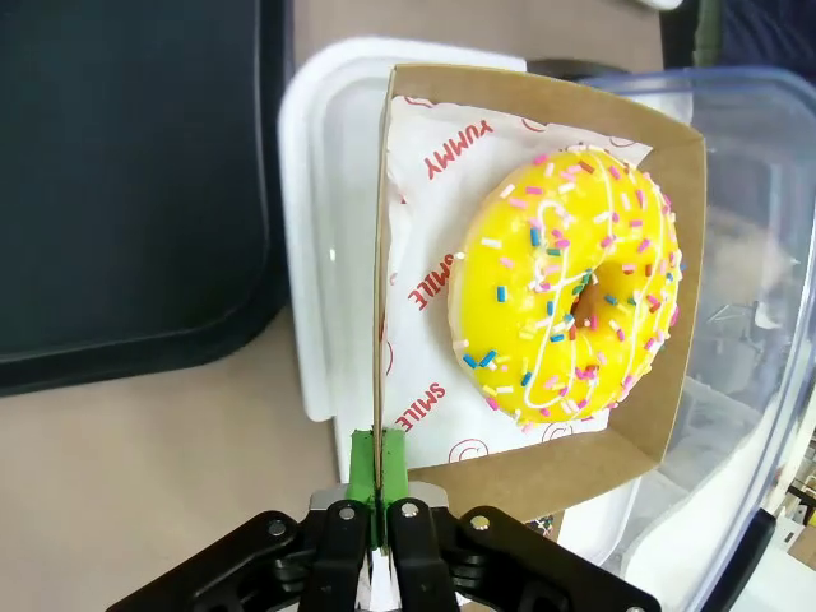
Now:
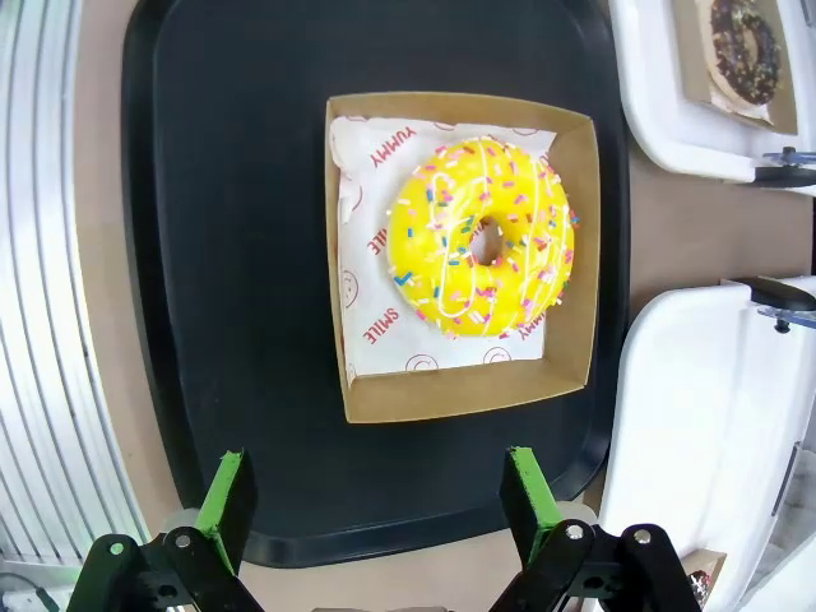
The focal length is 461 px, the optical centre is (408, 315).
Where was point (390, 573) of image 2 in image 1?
[48, 432]
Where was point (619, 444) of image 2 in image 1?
[299, 249]
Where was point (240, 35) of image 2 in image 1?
out of view
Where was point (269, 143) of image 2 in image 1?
out of view
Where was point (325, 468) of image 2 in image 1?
out of view
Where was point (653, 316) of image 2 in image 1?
[336, 68]
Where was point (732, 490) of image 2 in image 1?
hidden
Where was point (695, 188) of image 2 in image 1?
out of view
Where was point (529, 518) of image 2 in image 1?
on the gripper
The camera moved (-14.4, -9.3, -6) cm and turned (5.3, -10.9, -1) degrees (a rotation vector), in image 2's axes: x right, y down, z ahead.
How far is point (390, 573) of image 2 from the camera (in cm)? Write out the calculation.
Match in image 1: (48, 432)
Lens distortion: too large to triangulate
Depth by eye ≈ 27.3 cm
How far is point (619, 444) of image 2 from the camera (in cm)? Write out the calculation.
Match in image 1: (299, 249)
Lens distortion: too large to triangulate
Depth by eye ≈ 26.6 cm
